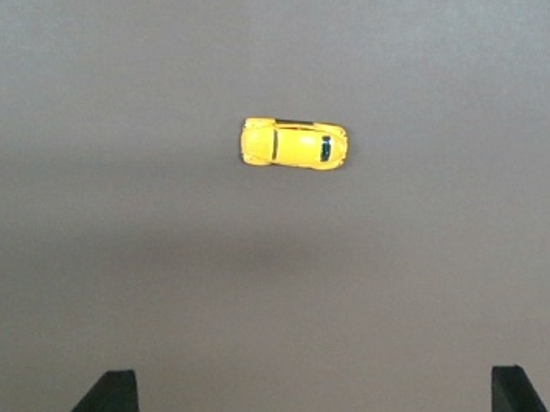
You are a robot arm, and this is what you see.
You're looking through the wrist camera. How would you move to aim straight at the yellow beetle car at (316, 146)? left 24 mm, then up 22 mm
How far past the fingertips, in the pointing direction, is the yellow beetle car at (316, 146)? 422 mm
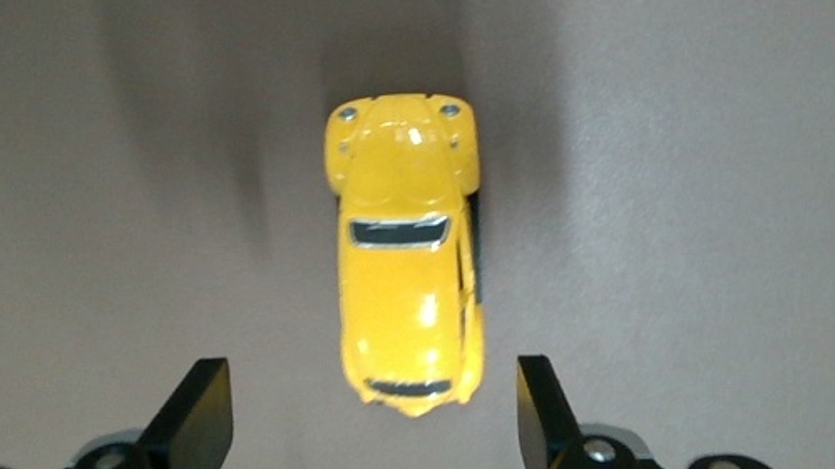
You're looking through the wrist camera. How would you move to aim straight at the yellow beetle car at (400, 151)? right 7 mm, then up 56 mm
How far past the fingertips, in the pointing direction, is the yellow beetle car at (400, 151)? 11 mm
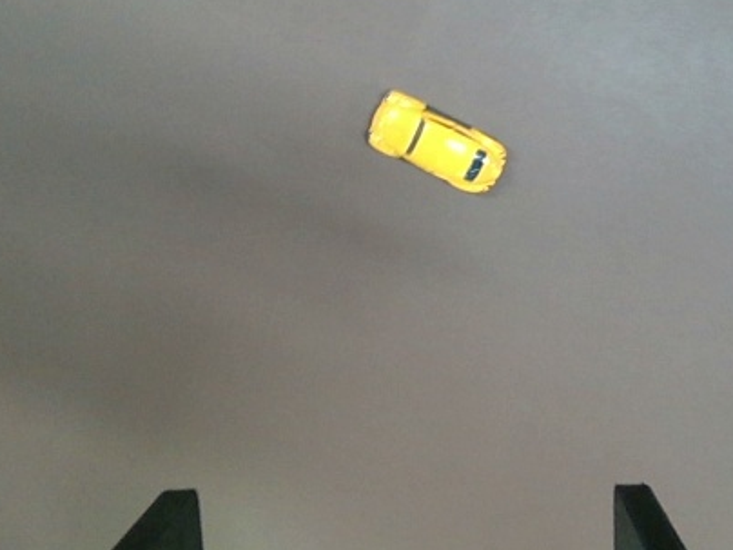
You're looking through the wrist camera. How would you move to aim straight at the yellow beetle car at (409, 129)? left 20 mm, then up 99 mm
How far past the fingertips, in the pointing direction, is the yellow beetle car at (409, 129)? 364 mm
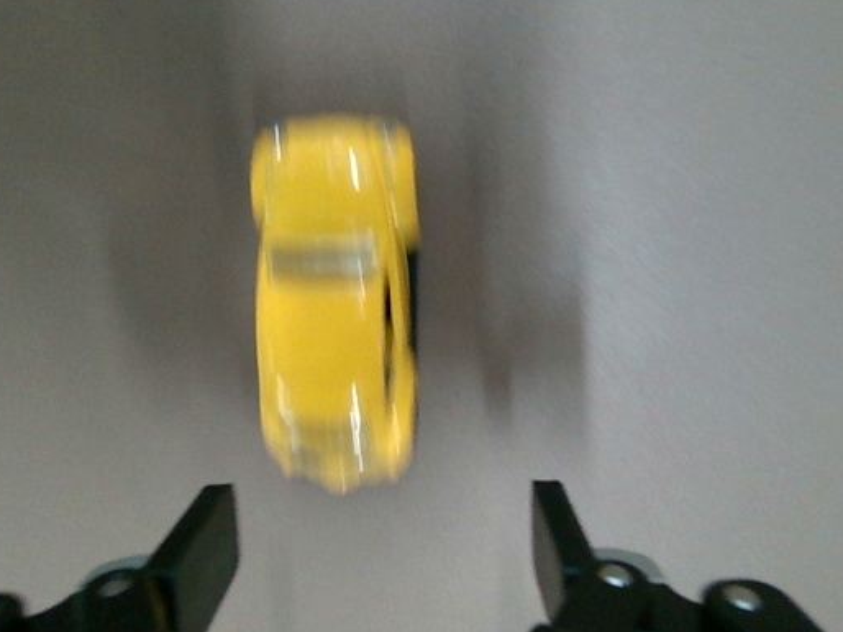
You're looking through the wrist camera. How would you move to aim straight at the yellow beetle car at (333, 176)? left 12 mm, then up 83 mm
